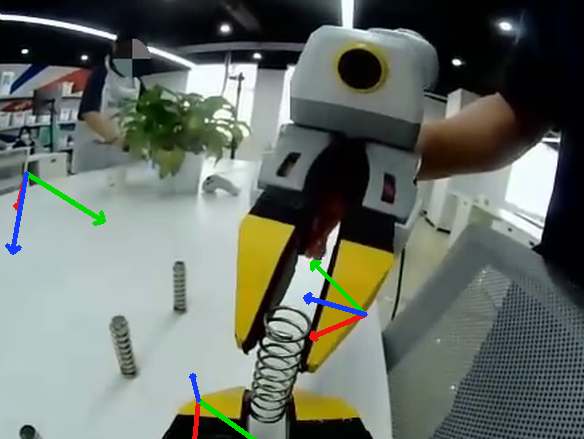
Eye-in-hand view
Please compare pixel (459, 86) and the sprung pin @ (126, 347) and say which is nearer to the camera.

the sprung pin @ (126, 347)

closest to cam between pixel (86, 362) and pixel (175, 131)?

pixel (86, 362)

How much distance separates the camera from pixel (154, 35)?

401.5 cm

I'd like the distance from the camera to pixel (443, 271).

27.3 cm

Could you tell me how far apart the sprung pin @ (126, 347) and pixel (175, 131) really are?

66.9 cm

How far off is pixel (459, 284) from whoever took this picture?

25.4 cm

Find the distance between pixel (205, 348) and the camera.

22.8 cm

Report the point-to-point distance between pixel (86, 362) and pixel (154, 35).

577.8 cm

